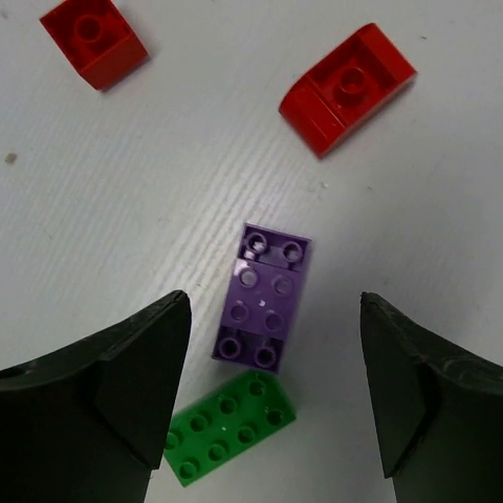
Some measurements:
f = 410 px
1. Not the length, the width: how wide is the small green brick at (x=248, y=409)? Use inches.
1.2 inches
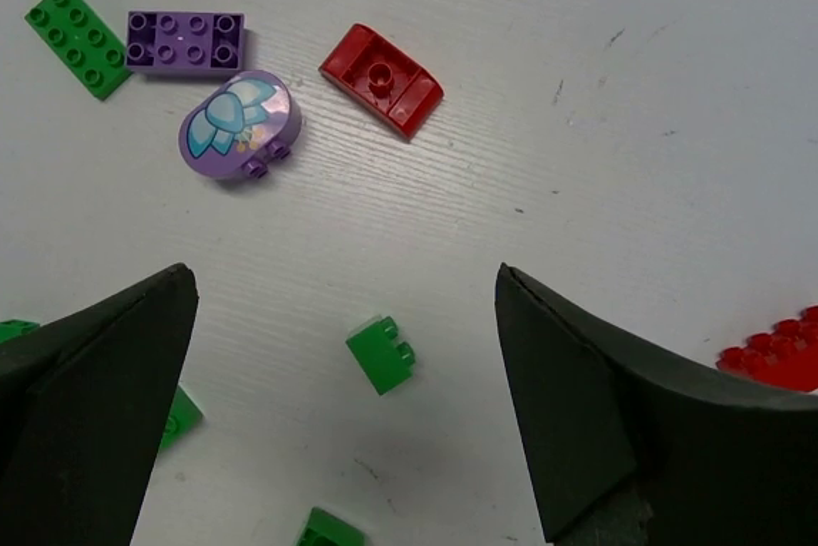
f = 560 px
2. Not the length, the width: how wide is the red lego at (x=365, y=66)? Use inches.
1.3 inches
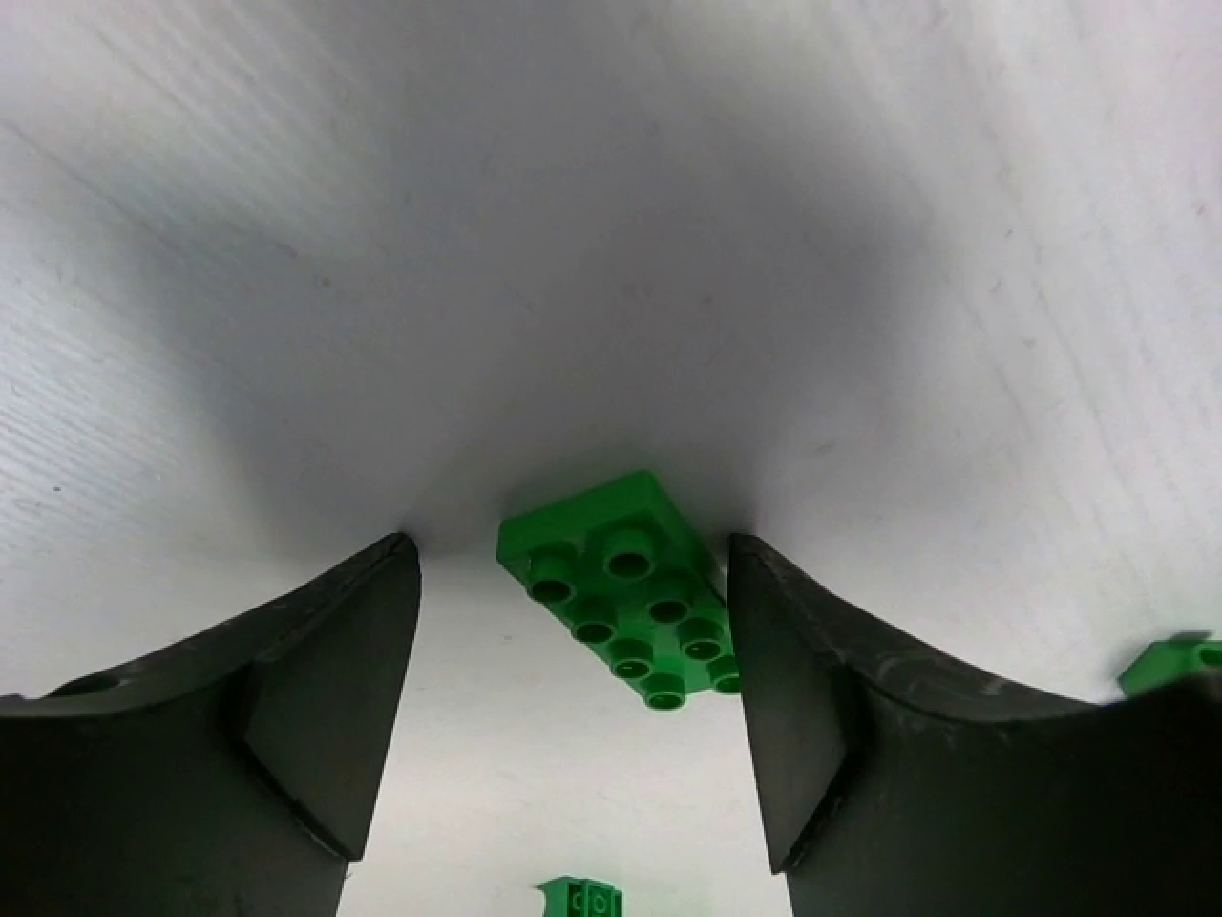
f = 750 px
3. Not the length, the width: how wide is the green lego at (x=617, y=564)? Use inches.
1.2 inches
